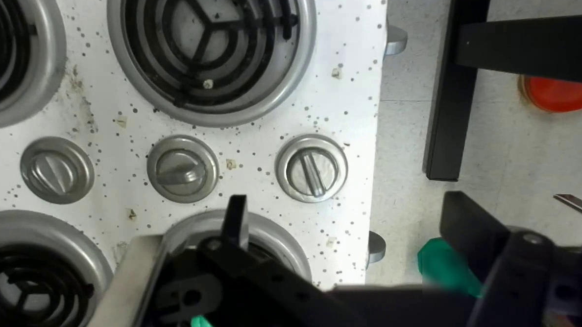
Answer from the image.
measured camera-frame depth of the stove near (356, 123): 25.9 centimeters
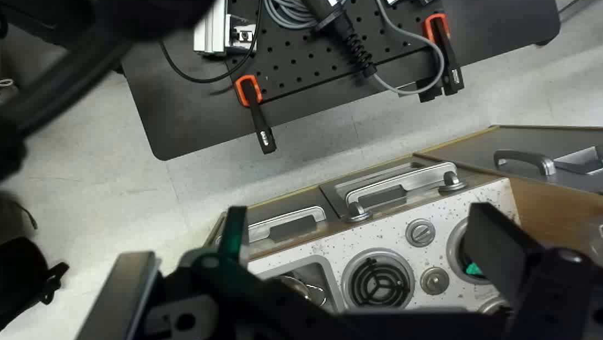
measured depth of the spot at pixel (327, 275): 75.0 centimeters
